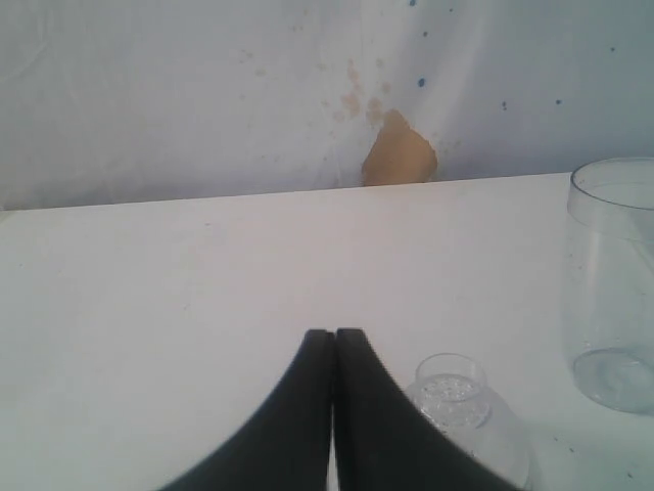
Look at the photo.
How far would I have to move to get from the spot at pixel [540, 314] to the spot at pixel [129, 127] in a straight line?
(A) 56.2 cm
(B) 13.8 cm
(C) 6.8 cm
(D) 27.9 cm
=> A
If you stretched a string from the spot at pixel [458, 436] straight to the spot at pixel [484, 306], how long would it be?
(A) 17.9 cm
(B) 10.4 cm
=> A
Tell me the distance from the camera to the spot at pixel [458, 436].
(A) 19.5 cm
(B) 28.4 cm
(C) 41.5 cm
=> B
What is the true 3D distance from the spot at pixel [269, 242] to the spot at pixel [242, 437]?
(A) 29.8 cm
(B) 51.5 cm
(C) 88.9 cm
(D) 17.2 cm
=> B
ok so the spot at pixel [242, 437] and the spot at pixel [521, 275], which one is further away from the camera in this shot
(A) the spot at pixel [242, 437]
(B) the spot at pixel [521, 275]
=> B
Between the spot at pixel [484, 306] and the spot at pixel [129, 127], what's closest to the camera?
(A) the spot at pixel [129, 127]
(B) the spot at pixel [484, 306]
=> B
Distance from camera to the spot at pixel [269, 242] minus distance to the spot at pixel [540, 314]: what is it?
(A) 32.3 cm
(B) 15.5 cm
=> B
